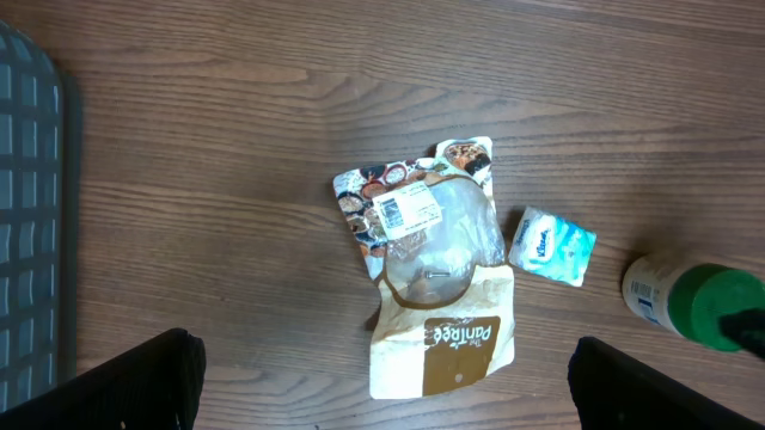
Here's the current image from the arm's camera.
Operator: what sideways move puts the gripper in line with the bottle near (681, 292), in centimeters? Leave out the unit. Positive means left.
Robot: -23.9
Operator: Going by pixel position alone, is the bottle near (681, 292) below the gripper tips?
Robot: no
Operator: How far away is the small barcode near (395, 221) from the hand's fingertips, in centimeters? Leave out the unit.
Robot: 22.2
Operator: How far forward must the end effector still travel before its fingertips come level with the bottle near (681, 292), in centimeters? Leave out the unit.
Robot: 18.0
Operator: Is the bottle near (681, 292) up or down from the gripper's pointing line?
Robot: down
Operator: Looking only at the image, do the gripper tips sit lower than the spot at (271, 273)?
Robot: yes
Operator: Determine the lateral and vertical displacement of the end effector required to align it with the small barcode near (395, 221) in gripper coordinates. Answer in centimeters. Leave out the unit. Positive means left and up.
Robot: -0.9, -7.1
